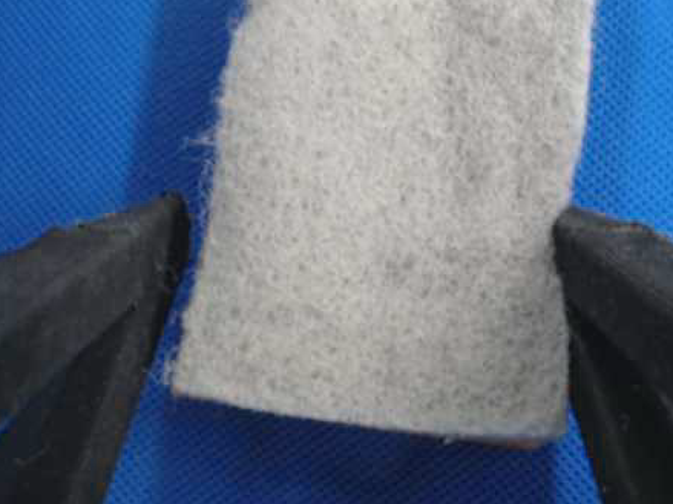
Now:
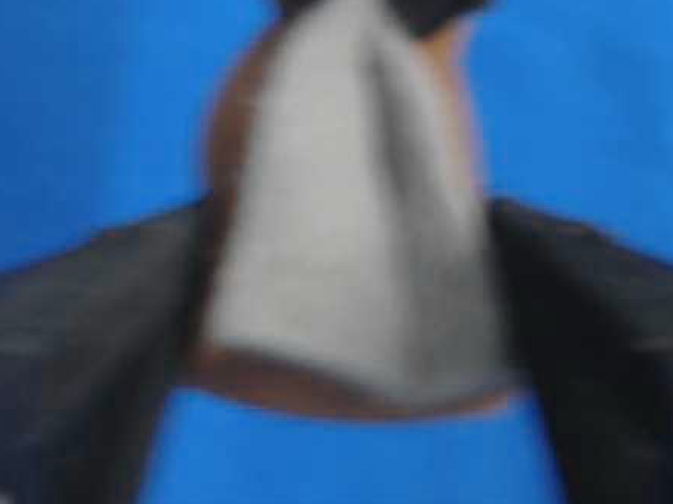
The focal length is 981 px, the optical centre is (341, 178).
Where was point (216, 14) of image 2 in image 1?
out of view
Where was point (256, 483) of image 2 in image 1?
out of view
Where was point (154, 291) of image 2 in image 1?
on the gripper
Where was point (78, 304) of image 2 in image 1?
on the gripper
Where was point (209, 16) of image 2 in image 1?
out of view
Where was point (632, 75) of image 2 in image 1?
out of view
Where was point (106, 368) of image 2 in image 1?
on the gripper
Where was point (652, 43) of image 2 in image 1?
out of view
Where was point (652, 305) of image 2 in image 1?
on the gripper
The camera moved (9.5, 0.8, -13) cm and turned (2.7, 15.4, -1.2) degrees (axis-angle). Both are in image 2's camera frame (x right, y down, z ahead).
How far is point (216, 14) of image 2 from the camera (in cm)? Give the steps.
Same point in image 1: out of view, so can't triangulate
Depth ≈ 30.3 cm
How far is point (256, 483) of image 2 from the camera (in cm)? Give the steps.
Same point in image 1: out of view, so can't triangulate
Depth ≈ 27.5 cm
